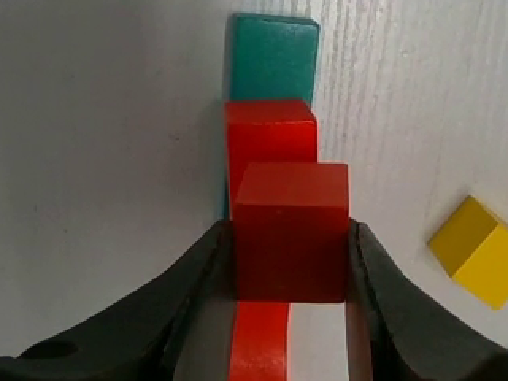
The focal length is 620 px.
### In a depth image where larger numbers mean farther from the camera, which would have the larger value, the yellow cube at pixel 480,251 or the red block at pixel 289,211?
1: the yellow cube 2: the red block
1

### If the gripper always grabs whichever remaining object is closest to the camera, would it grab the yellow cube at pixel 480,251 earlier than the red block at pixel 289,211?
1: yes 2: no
2

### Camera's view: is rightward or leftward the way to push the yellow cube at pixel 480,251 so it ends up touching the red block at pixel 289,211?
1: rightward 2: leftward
2

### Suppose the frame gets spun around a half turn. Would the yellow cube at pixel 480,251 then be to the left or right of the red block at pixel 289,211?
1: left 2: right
1

